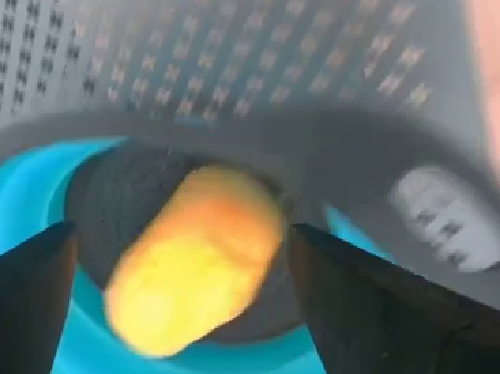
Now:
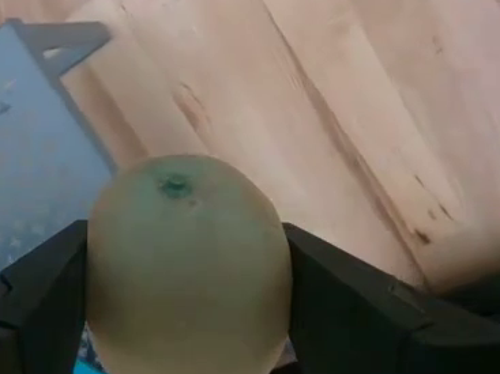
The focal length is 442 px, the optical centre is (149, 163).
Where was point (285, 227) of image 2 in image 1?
on the gripper
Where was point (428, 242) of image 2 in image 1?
out of view
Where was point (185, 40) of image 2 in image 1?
out of view
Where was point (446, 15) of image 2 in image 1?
out of view
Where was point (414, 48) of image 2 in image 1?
out of view
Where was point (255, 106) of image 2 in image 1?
out of view
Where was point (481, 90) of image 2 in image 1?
out of view
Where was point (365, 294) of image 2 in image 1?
on the gripper
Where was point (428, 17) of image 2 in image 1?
out of view
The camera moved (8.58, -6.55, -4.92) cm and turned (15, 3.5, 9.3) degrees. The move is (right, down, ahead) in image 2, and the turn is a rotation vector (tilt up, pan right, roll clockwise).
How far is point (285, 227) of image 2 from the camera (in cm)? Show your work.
Same point in image 1: it moves with the camera, so can't triangulate
Depth by eye ≈ 10.0 cm
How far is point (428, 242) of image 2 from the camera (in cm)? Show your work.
Same point in image 1: out of view, so can't triangulate
Depth by eye ≈ 34.0 cm
